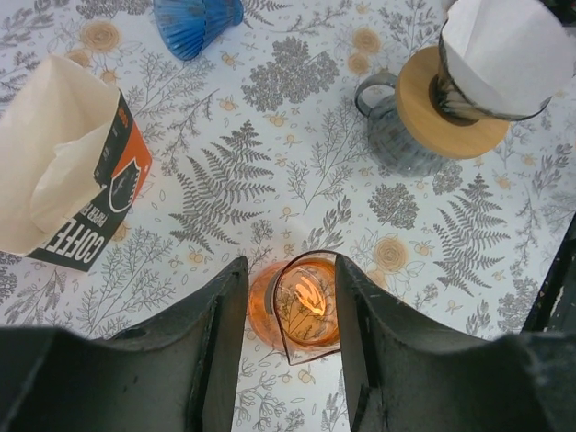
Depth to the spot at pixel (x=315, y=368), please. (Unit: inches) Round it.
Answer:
14 in
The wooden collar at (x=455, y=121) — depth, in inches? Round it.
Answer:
13 in
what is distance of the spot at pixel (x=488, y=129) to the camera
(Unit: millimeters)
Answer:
344 mm
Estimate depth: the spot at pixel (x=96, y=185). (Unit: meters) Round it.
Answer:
0.25 m
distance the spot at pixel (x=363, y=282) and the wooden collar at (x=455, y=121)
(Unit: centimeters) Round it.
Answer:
29 cm
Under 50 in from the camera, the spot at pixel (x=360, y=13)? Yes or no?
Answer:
yes
